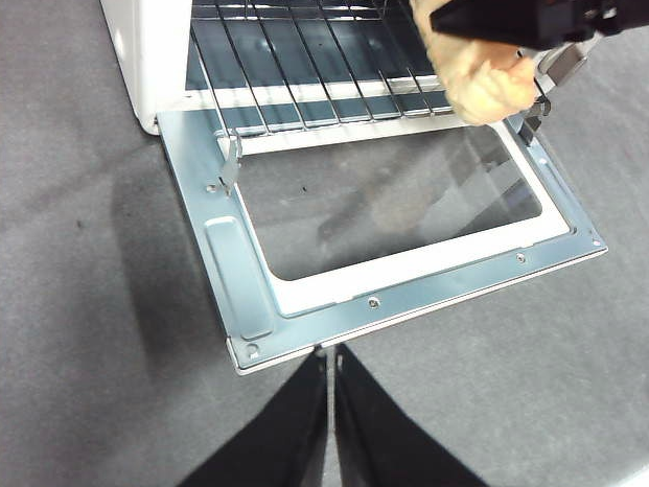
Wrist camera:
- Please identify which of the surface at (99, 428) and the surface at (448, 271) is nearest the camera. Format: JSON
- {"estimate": "surface at (99, 428)"}
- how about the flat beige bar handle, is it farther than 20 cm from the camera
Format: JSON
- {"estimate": null}
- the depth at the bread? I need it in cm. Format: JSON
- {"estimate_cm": 28.9}
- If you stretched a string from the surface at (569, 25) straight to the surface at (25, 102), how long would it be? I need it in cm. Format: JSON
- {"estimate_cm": 33.1}
